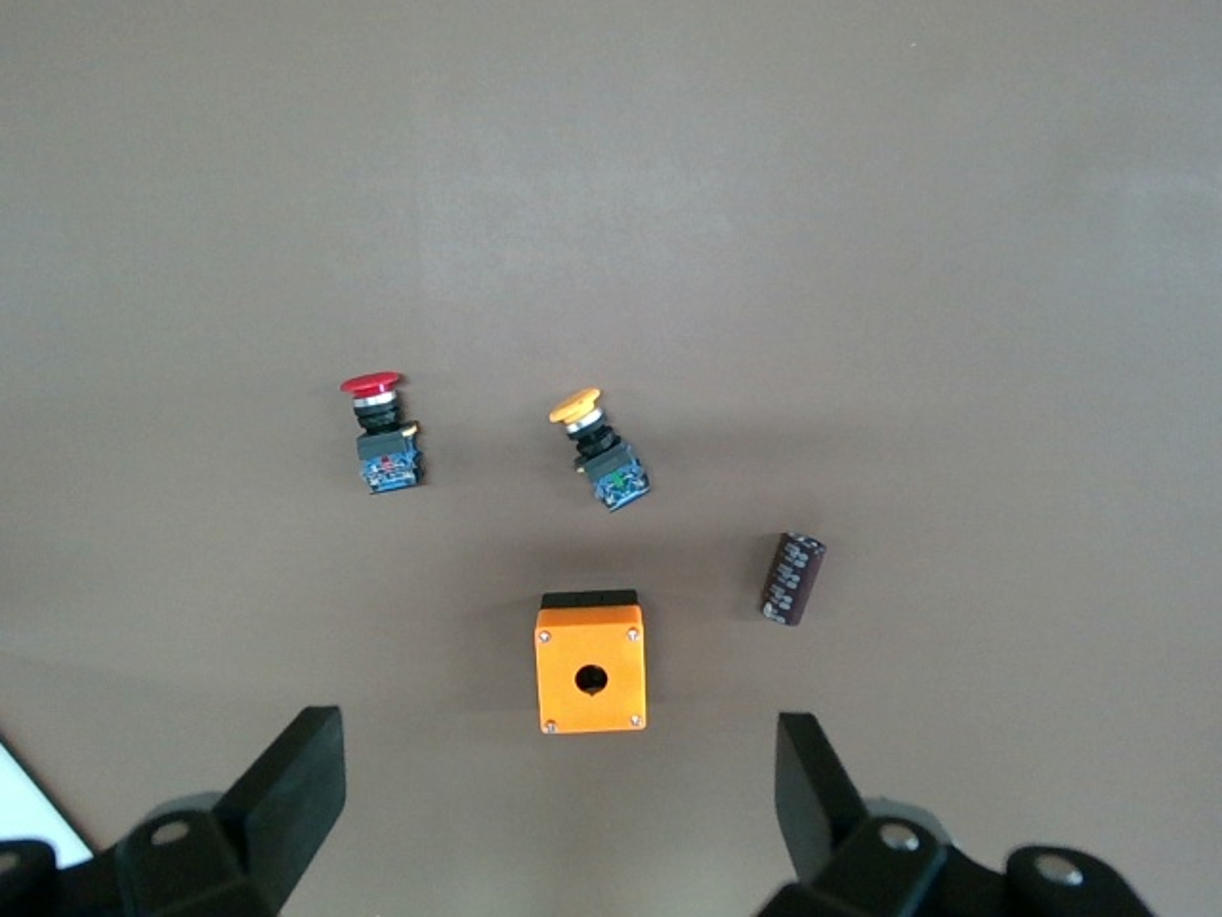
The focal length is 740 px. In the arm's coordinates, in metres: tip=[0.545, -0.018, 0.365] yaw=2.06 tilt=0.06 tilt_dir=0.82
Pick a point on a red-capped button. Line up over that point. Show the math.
Red-capped button: at (375, 383)
Where the gripper would land: (585, 463)
Error right in the image: about -0.137 m
Error up in the image: about 0.057 m
Image right, in the arm's axes = (cos(yaw), sin(yaw)) = (cos(2.06), sin(2.06)) = (-0.470, 0.883)
Image up, in the arm's axes = (-sin(yaw), cos(yaw)) = (-0.883, -0.470)
Move = error right * image right + error up * image up = -0.137 * (-0.470, 0.883) + 0.057 * (-0.883, -0.470) = (0.014, -0.148) m
New position = tip + move = (0.545, -0.018) + (0.014, -0.148) = (0.559, -0.166) m
Length of the move = sqrt(0.014^2 + (-0.148)^2) = 0.149 m
Lined up before moving (within 0.02 m)? 0.149 >= 0.02, so no
